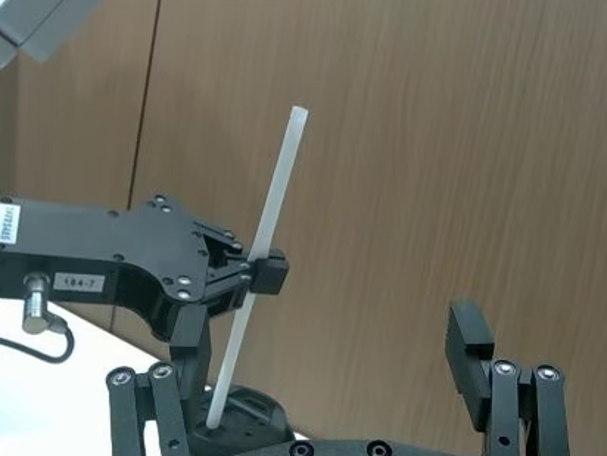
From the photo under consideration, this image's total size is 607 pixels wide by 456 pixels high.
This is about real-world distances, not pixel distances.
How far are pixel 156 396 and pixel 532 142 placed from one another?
39.4 cm

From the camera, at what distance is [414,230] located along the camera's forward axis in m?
0.513

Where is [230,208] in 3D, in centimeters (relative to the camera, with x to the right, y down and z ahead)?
(-7.9, -2.1, 62.5)

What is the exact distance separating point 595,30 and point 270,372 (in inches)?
16.94

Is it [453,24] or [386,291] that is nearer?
[453,24]

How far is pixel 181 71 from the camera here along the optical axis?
65.2 centimetres

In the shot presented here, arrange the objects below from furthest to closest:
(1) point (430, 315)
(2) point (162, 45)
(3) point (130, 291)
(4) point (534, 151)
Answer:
(2) point (162, 45) > (1) point (430, 315) > (4) point (534, 151) > (3) point (130, 291)

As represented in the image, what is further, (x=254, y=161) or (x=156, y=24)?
(x=156, y=24)

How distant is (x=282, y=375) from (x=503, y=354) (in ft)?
0.737

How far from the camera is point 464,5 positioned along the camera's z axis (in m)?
0.474

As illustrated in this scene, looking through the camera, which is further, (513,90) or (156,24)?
(156,24)

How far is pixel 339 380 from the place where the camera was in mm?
564

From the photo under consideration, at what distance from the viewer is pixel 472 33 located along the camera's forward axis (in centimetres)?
47.3

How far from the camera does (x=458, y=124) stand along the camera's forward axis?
48.5 centimetres

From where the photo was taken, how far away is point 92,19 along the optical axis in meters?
0.729

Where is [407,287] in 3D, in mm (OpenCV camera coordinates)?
(92, 52, 521)

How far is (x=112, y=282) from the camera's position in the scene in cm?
26.3

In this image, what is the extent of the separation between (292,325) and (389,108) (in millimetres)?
235

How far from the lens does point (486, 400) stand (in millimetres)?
150

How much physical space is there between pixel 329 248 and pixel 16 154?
0.538 m

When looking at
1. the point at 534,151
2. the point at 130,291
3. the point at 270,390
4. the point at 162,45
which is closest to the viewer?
the point at 130,291

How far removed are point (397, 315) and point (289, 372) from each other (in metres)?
0.137

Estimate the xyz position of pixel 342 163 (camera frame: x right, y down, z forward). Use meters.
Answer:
(0.037, -0.062, 0.547)
